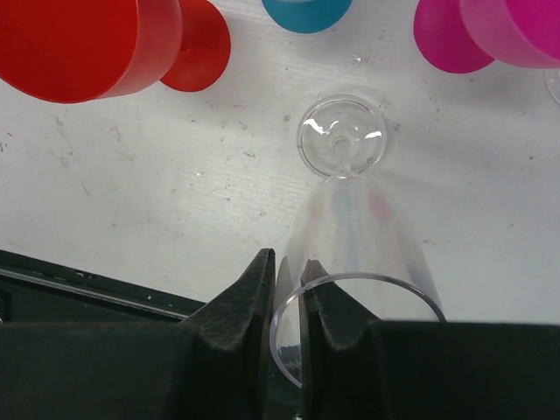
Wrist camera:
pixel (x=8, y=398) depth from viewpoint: 3.0cm
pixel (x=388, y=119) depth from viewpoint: 30.9cm
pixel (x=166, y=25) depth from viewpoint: 17.8cm
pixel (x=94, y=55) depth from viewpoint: 16.2cm
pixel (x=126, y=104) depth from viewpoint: 33.3cm
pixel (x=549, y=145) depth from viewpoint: 29.8cm
